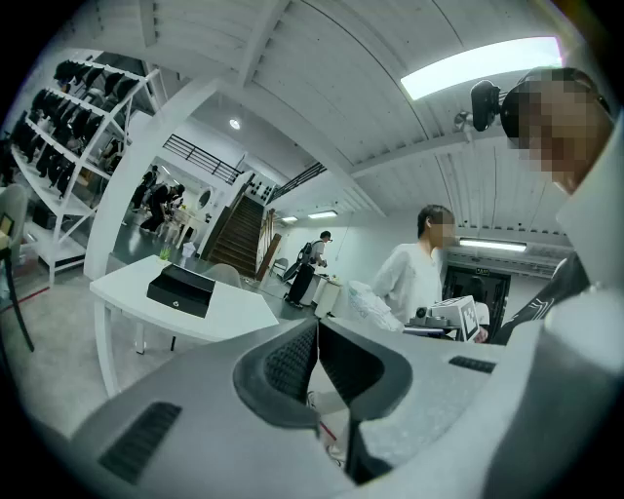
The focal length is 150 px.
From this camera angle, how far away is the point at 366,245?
2.978m

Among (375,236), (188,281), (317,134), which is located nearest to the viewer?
(188,281)

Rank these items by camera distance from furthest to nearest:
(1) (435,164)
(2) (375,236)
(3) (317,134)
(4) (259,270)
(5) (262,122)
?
1. (5) (262,122)
2. (4) (259,270)
3. (2) (375,236)
4. (3) (317,134)
5. (1) (435,164)

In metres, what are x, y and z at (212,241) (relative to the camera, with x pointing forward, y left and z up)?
(2.800, 2.165, 0.142)

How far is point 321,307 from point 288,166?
6.861m

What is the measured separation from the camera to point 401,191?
2.211 metres

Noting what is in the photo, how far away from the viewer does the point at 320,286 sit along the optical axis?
3.376 m

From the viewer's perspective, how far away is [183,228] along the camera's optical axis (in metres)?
2.585

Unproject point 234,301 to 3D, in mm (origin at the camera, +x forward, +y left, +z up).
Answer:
(743, 441, -303)

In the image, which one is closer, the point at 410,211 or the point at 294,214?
the point at 410,211

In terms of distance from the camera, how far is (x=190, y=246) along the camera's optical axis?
0.705 m

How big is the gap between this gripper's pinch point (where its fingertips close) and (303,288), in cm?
285.8

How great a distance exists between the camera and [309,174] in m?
4.192

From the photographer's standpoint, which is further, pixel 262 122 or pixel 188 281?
pixel 262 122

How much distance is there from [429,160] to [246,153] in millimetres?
8027

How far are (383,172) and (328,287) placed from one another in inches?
87.31

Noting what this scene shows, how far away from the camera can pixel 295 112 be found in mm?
1543

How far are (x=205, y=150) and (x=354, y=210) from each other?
702.5cm

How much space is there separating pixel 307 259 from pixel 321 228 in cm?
167.1

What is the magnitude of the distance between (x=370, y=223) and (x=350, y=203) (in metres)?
0.695

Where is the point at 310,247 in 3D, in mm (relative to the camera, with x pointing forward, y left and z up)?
(3078, 52, 16)

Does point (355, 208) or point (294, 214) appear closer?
point (355, 208)

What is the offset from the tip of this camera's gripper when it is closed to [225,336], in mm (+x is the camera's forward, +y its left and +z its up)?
(313, 312, -257)

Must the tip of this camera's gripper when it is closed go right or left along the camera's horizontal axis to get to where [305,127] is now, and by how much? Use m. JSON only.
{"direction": "left", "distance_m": 0.106}

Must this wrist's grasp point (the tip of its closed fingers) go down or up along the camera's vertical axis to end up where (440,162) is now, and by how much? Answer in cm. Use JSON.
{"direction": "up", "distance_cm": 112.1}

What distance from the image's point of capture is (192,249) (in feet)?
2.323

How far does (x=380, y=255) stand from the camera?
2.619m
